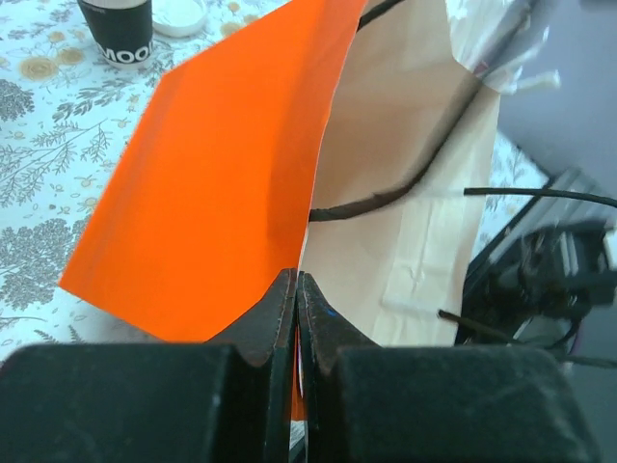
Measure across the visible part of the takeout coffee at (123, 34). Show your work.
Real size: about 6.5 cm
Opposite edges: (93, 34), (151, 34)
Size in pixels = 151 - 93 = 58 px
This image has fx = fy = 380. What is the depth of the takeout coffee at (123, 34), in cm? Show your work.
Depth = focal length * real size / size in pixels = 380 * 6.5 / 58 = 42.6 cm
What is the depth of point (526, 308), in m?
0.415
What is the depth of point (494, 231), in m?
0.513
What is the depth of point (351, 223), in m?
0.270
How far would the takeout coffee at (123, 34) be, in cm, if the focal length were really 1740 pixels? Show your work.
Depth = focal length * real size / size in pixels = 1740 * 6.5 / 58 = 195.0 cm
